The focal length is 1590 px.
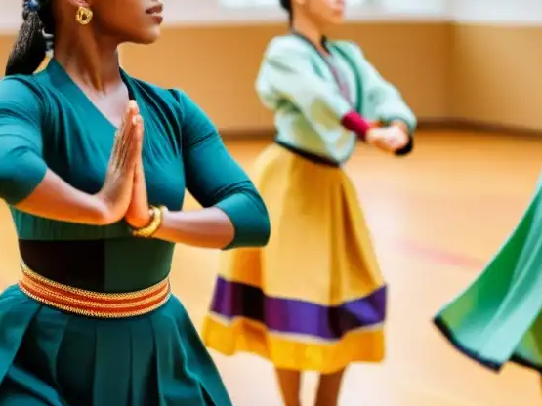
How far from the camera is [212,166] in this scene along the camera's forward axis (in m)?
2.44

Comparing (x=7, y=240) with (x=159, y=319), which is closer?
(x=159, y=319)

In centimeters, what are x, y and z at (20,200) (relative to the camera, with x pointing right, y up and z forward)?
(-34, 0, 212)

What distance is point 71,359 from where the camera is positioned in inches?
91.2

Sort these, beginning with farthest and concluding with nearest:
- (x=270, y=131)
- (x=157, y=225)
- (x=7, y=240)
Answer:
1. (x=270, y=131)
2. (x=7, y=240)
3. (x=157, y=225)

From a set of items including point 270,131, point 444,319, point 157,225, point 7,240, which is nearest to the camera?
point 157,225

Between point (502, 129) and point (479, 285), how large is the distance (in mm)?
9190

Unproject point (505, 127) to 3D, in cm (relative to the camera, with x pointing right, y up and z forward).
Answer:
(198, 64, 1348)

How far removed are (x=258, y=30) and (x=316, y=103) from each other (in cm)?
873

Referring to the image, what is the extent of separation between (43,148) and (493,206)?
24.2 ft

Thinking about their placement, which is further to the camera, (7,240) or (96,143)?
(7,240)

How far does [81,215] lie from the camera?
2.14 metres

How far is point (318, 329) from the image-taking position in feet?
14.3

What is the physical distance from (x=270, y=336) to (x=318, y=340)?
14 centimetres

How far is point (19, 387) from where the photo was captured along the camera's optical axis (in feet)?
7.49

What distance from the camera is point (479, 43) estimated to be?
1357 centimetres

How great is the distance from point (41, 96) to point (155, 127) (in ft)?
0.63

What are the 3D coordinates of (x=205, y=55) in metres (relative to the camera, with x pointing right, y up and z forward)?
(-0.52, 1.18, 12.66)

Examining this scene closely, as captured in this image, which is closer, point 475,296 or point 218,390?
point 218,390

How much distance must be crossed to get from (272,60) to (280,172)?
1.02ft

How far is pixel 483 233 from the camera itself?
8452mm

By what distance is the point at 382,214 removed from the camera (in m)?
9.07

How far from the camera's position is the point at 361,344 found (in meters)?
4.42
